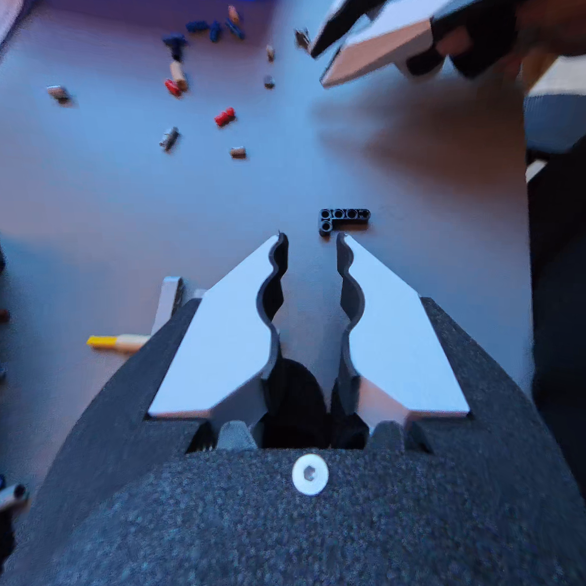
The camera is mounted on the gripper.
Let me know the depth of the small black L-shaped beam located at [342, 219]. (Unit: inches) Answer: 6.7in
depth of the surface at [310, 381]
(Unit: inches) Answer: 6.1in
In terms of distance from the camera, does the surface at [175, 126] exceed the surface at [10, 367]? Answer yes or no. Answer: yes
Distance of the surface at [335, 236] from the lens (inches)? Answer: 6.9in
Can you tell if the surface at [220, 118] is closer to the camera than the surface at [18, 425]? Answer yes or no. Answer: no
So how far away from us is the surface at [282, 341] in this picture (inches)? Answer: 6.4in
